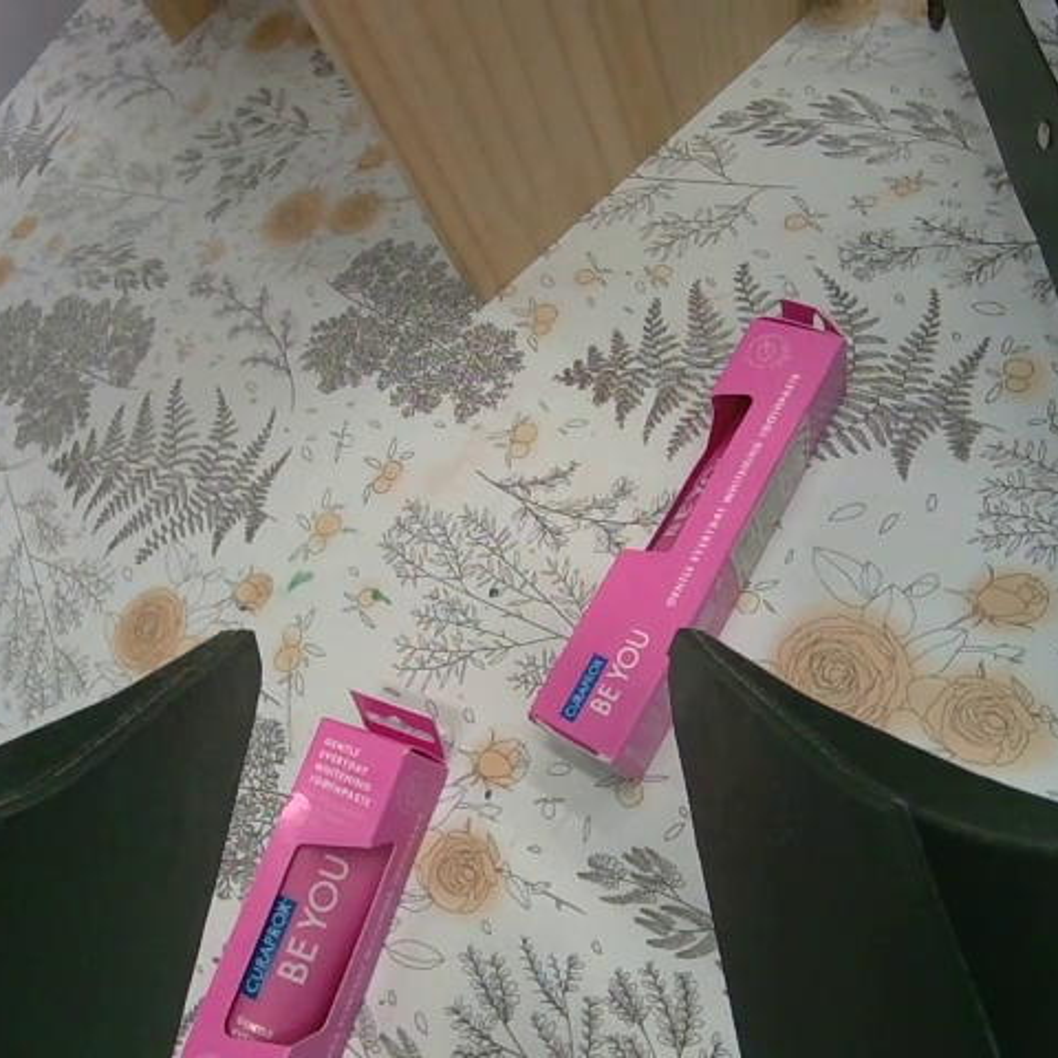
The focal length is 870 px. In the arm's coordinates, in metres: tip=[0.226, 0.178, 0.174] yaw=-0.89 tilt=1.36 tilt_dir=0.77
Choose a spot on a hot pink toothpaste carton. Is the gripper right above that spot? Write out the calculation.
Hot pink toothpaste carton: at (779, 391)
Spot straight below the gripper: (652, 806)
Gap right in the image ~ 0.061 m
Gap up in the image ~ 0.121 m
Image right, in the arm's axes = (cos(yaw), sin(yaw)) = (cos(-0.89), sin(-0.89)) = (0.629, -0.777)
Image up, in the arm's axes = (-sin(yaw), cos(yaw)) = (0.777, 0.629)
Move = gap right * image right + gap up * image up = 0.061 * (0.629, -0.777) + 0.121 * (0.777, 0.629) = (0.132, 0.029) m
New position = tip + move = (0.226, 0.178) + (0.132, 0.029) = (0.358, 0.207) m
Length of the move = sqrt(0.132**2 + 0.029**2) = 0.135 m
Lined up (within 0.02 m)? 0.135 >= 0.02, so no
